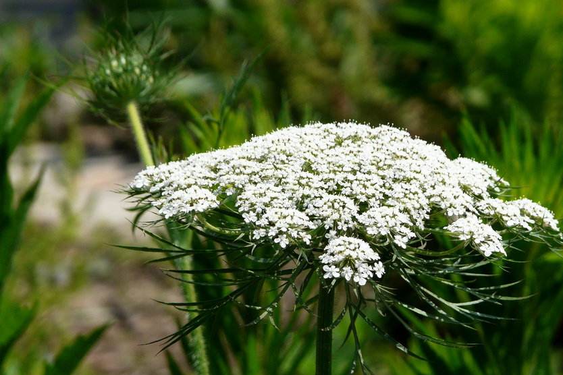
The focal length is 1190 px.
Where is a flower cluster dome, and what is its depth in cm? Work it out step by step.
Position in the image: (345, 195)
Opposite edges: (138, 177), (552, 216)
Apparent size = √((552 - 138)² + (216 - 177)²) = 416 px
True size ≈ 9.8 cm
Depth = focal length · true size / apparent size = 1190 · 9.8 / 416 = 28.0 cm
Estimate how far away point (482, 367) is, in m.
0.377
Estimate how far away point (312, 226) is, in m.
0.267
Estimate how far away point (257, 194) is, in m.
0.275
